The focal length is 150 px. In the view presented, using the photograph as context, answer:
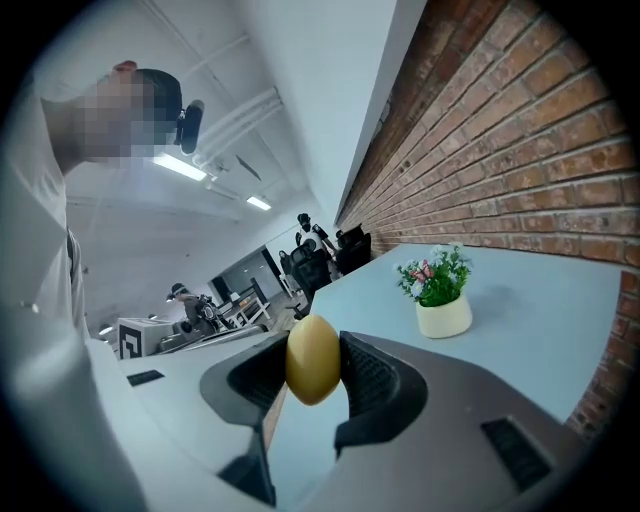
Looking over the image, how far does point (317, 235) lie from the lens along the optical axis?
1838mm

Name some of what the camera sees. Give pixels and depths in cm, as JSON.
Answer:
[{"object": "flower pot", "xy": [442, 300], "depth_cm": 24.7}, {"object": "soap", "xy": [313, 357], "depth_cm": 8.4}]

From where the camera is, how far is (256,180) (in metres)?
2.675

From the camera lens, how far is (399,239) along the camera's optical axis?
1.145 metres

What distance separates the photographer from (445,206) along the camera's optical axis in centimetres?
51.2

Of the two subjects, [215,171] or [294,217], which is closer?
[215,171]

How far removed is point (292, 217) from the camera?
15.106 feet

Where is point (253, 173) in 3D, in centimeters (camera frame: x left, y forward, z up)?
(118.6, 245.2, 154.4)

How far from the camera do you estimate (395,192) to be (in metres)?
0.838

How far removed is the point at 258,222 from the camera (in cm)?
450.2

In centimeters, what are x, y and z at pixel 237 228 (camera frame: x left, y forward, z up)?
(254.6, 441.1, 90.7)

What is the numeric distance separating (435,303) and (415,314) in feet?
0.466

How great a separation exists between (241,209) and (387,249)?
14.527 ft

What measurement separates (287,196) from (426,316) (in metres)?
4.908

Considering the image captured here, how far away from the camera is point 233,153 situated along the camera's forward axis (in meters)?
1.948

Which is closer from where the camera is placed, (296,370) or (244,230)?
(296,370)

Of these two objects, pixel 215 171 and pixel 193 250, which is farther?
pixel 193 250

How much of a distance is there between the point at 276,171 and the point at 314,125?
2576mm
